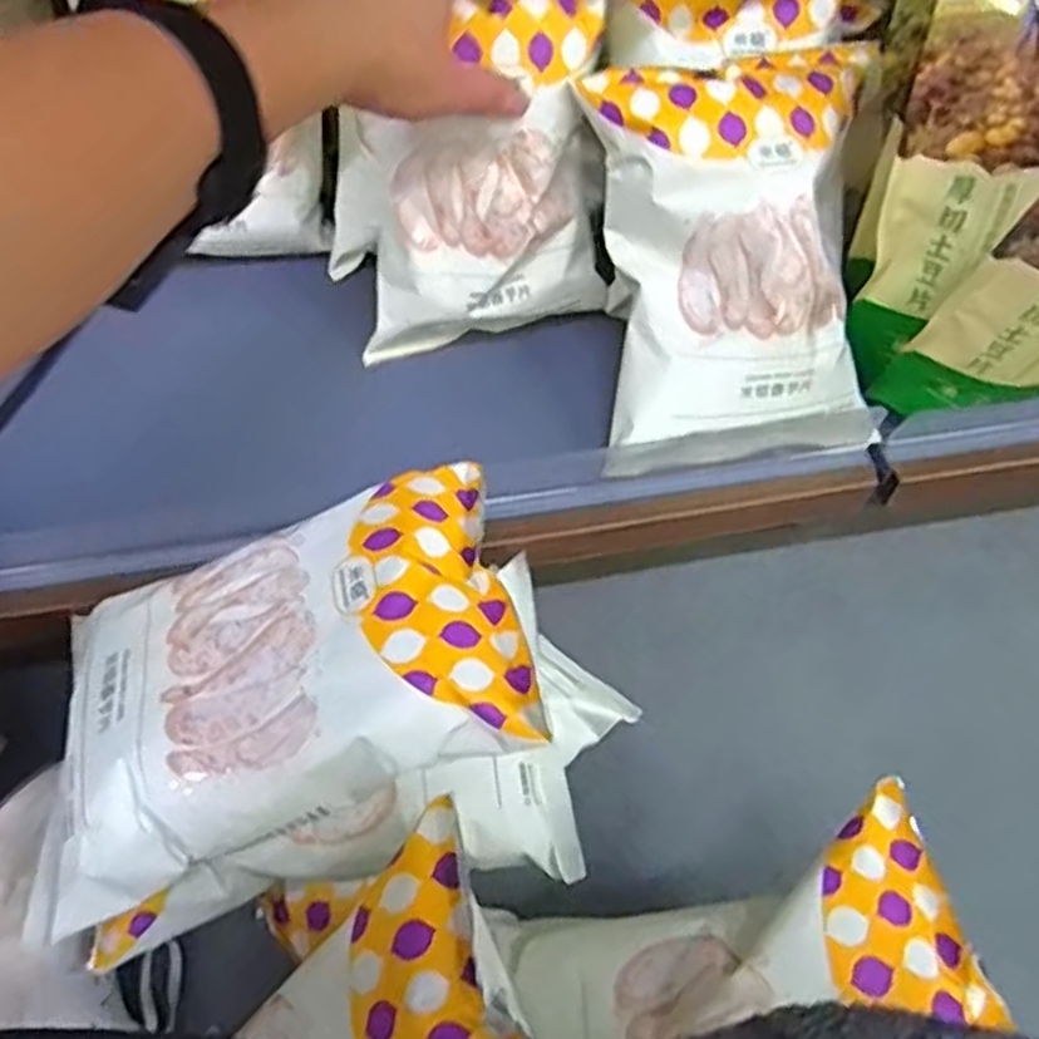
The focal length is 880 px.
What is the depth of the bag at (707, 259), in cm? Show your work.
Edges: (723, 67), (723, 459)
Actual size ≈ 21.2 cm
Size in the image = 459 − 67 = 392 px
Distance = focal length × actual size ÷ size in the image = 880 × 21.2 ÷ 392 = 47.6 cm
